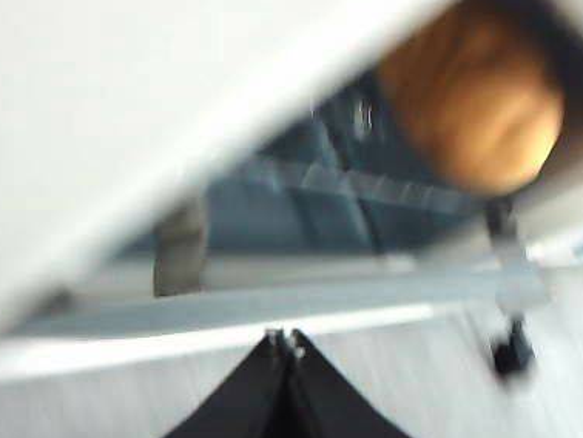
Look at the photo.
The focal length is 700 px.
the potato seen at <469, 101> camera depth:
29.7 centimeters
range to the surface at <528, 96>:
29.2 centimeters
the surface at <67, 315> camera distance:
19.6 centimeters
the surface at <128, 56> z-depth:
12.7 centimeters
estimated 3D distance, the potato seen at <469, 101> to the surface at <128, 56>:
20.1 centimeters
